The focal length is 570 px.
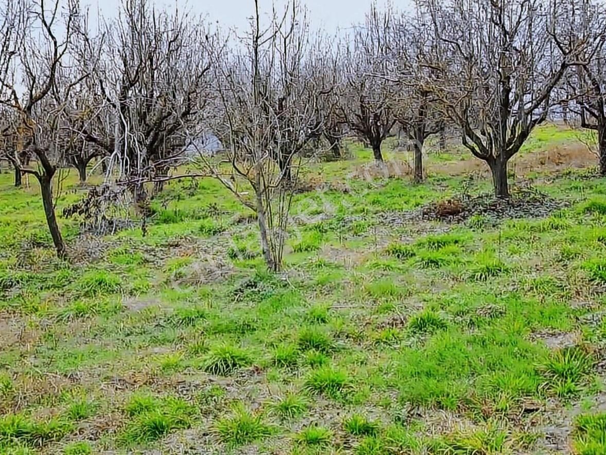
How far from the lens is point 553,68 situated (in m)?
11.3

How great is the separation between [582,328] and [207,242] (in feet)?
20.3

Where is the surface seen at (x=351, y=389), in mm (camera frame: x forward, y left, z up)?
(3878, -331, -1095)

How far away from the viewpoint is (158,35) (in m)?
15.0

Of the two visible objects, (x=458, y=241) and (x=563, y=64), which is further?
(x=563, y=64)

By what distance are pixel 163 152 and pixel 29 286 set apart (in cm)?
968

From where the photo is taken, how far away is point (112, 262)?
26.9 feet

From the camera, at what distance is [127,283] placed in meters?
6.99

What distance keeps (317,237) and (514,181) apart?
6536 mm

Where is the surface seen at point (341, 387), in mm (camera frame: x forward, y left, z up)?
(3929, -261, -1092)

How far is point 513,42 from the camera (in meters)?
10.5

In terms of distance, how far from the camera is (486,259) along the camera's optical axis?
6.65 metres

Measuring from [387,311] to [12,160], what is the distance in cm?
581

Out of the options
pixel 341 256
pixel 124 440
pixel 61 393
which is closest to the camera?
pixel 124 440

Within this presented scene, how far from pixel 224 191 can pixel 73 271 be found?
29.3 ft

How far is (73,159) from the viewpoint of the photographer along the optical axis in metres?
22.1

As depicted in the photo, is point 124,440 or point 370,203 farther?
point 370,203

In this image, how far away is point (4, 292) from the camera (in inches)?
275

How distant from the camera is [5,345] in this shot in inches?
198

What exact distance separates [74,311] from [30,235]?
5792 mm

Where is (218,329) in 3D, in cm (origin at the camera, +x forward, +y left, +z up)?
(513, 75, -91)

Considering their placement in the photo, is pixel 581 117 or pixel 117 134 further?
pixel 581 117

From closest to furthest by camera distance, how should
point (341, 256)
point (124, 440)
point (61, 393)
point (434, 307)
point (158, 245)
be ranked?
1. point (124, 440)
2. point (61, 393)
3. point (434, 307)
4. point (341, 256)
5. point (158, 245)
